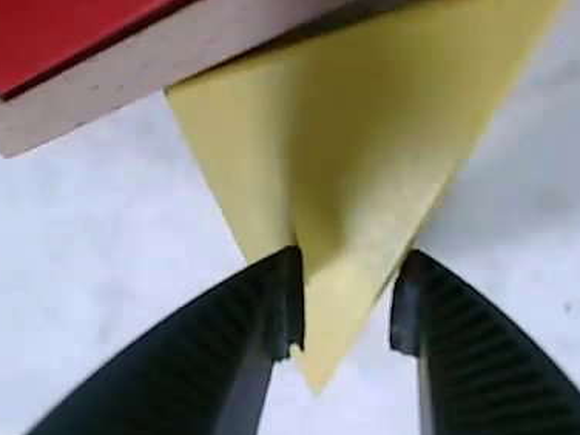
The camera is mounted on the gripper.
Which of the surface at (x=225, y=128) and the surface at (x=469, y=384) is the camera farther from? The surface at (x=225, y=128) is the farther one.
Find the distance between the yellow triangle at (x=367, y=121) and the camera. [inches] 4.2 in or so.
Is the surface at (x=207, y=148) or is the surface at (x=22, y=276) the farther one from the camera? Farther: the surface at (x=22, y=276)
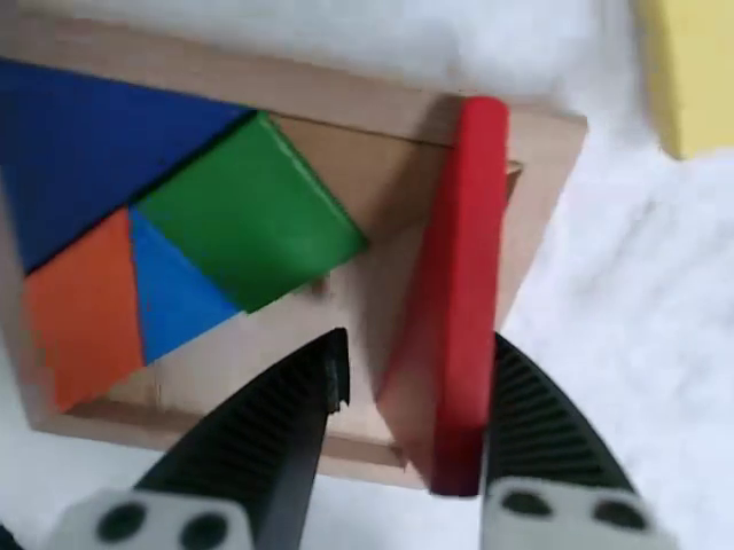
Which of the surface at (x=313, y=500) and the small light blue triangle at (x=178, y=292) is the camera farther from? The surface at (x=313, y=500) is the farther one.
Find the distance between the orange triangle at (x=80, y=311) and the camera. [inches] 5.2 in or so.
Is the wooden tray at (x=288, y=86) or is the surface at (x=315, y=494) the farther one from the camera? Farther: the surface at (x=315, y=494)
